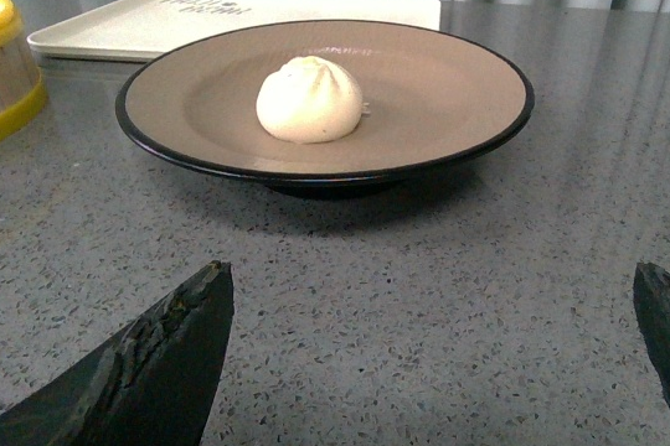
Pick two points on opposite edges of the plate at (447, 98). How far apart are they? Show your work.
Real size ≈ 20.6 cm
Opposite edges: (119, 123), (529, 84)
Size in the image = sqrt((529 - 119)^2 + (123 - 84)^2) = 412 px
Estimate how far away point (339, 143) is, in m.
0.26
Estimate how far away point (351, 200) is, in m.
0.26
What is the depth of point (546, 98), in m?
0.38
